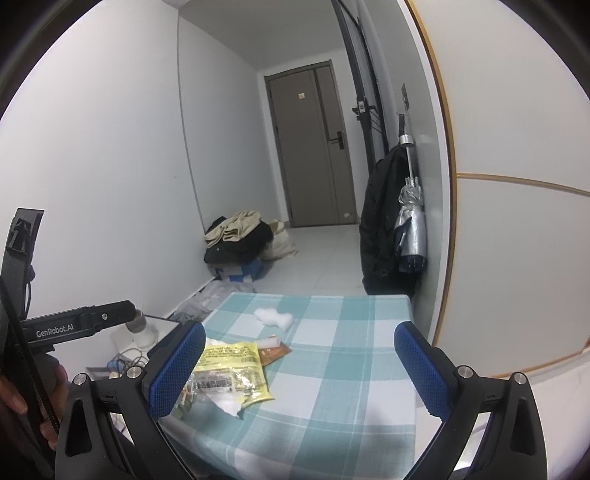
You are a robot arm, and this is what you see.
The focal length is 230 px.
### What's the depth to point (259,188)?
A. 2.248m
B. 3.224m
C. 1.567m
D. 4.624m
A

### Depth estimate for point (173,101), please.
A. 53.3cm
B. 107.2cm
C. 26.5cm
B

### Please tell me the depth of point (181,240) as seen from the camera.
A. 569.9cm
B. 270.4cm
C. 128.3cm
C

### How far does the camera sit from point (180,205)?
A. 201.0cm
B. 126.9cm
B

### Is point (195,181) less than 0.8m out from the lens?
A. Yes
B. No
B

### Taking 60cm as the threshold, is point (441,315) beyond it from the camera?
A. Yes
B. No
B

